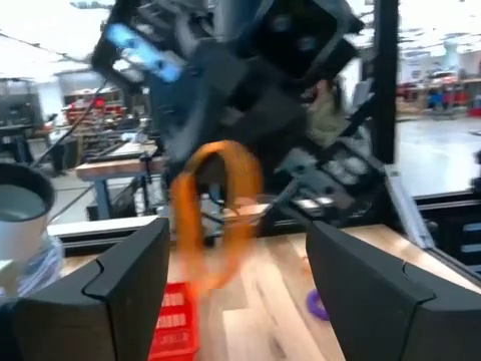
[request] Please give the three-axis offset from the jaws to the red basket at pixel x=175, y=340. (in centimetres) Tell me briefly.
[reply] That's 5 cm left, 23 cm down and 18 cm forward.
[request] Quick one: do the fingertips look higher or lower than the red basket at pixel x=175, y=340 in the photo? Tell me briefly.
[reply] The fingertips are higher in the photo.
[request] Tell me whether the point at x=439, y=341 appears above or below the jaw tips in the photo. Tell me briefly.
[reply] In the photo, the point at x=439, y=341 is below the jaw tips.
